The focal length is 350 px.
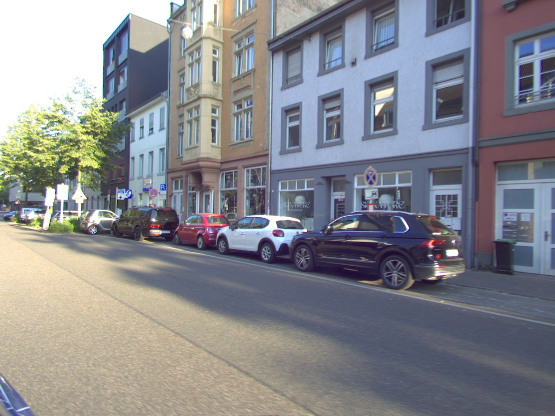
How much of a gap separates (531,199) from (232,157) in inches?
556

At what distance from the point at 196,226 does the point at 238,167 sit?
5.75 m

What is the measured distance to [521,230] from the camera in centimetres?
984

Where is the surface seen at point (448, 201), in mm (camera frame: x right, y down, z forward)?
(6186, -224, 12681)

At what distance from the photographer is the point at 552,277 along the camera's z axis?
933 centimetres

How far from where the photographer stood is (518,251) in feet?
32.5

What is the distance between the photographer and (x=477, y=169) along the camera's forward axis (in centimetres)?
1041

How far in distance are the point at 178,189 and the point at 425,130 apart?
18.3m

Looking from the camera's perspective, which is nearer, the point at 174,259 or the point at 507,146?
the point at 507,146

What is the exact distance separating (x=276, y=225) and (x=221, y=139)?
36.5 ft

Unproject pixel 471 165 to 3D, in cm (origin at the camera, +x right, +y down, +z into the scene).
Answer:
(579, -123, 1046)

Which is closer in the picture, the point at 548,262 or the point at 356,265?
the point at 356,265

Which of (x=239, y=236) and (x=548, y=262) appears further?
(x=239, y=236)

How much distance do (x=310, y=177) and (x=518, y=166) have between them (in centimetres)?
756

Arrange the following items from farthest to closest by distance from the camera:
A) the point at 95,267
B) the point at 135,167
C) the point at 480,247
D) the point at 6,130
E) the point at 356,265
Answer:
the point at 6,130, the point at 135,167, the point at 480,247, the point at 95,267, the point at 356,265

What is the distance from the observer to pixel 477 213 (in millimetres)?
10355

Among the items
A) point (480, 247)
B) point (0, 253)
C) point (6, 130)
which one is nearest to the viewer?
point (480, 247)

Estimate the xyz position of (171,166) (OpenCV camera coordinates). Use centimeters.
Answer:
(-786, -297, 2549)

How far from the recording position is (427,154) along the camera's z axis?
11463mm

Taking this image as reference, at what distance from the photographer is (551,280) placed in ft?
30.4

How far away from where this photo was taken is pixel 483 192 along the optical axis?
10.3m

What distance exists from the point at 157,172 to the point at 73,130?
21.2 ft

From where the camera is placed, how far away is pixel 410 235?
7305 millimetres
